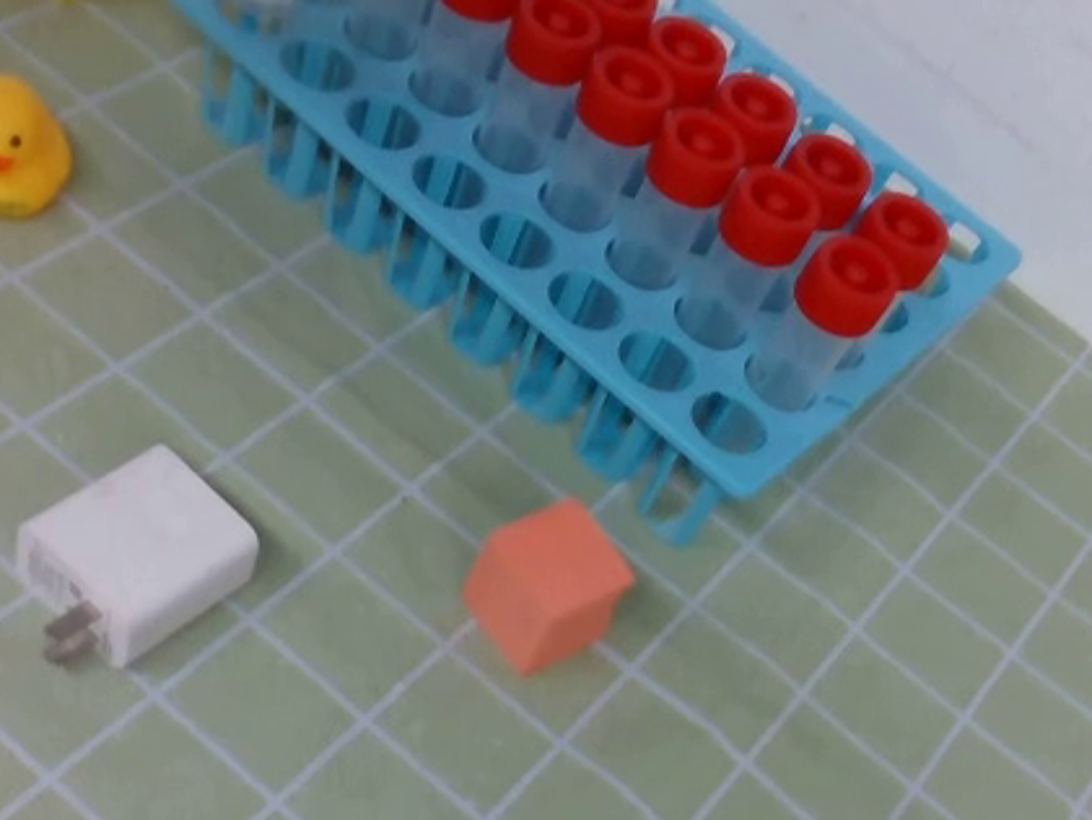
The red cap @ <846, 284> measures 0.03 metres across.
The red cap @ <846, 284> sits 0.49 metres from the camera.
